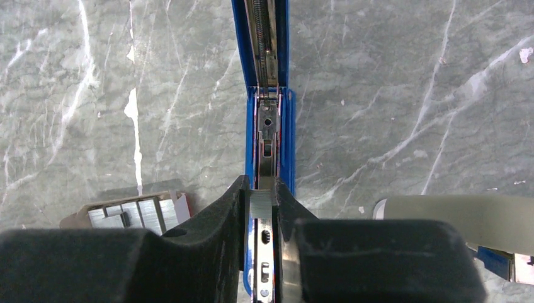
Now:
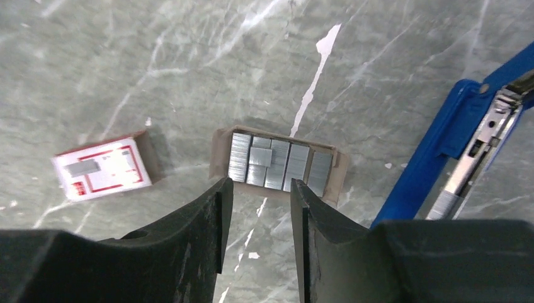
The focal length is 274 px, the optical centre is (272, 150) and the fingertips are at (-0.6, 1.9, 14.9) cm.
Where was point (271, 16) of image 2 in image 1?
[80, 104]
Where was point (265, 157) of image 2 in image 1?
[116, 223]
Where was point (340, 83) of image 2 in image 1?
[157, 134]
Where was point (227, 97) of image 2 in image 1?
[76, 183]
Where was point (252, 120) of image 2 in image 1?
[104, 193]
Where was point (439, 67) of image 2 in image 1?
[228, 88]
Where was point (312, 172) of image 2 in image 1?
[166, 220]
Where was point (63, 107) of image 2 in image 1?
out of view
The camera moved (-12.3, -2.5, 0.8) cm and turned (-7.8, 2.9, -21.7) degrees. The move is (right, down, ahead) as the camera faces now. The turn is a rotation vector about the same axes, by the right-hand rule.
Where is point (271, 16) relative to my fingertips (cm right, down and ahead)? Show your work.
Match in image 1: (80, 104)
Lens distortion: small
With the camera's turn undone = (80, 104) rotated by (7.8, -2.9, 21.7) degrees = (89, -15)
Shift in x = 89 - 271 = -182 px
Pixels from centre = 89 - 272 = -183 px
Depth = (focal length · move right - pixels from centre · move ahead) / shift = (274 · (-12.3) - (-183) · 0.8) / (-182) = (-3370.2 - (-146.4)) / (-182) = -3223.8 / (-182) = 17.7 cm
Right of the camera = (x - centre x) · depth / focal length = (271 - 272) · 17.7 / 274 = -0.1 cm
Down from the camera = (y - centre y) · depth / focal length = (16 - 150) · 17.7 / 274 = -8.7 cm
Offset = (right, down, depth) - fingertips = (-0.1, -8.7, 17.7) - (-0.6, 1.9, 14.9) = (0.5, -10.6, 2.8) cm
Between the fingers? no
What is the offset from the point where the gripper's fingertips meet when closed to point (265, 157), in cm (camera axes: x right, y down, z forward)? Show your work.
Match in image 1: (116, 223)
Lens distortion: small
With the camera's turn undone = (116, 223) rotated by (7.8, -2.9, 21.7) degrees = (90, 121)
Shift in x = 90 - 265 = -175 px
Pixels from centre = 90 - 272 = -182 px
Depth = (focal length · move right - pixels from centre · move ahead) / shift = (274 · (-12.3) - (-182) · 0.8) / (-175) = (-3370.2 - (-145.6)) / (-175) = -3224.6 / (-175) = 18.4 cm
Right of the camera = (x - centre x) · depth / focal length = (265 - 272) · 18.4 / 274 = -0.5 cm
Down from the camera = (y - centre y) · depth / focal length = (157 - 150) · 18.4 / 274 = 0.5 cm
Offset = (right, down, depth) - fingertips = (-0.5, 0.5, 18.4) - (-0.6, 1.9, 14.9) = (0.1, -1.4, 3.5) cm
Between the fingers? no
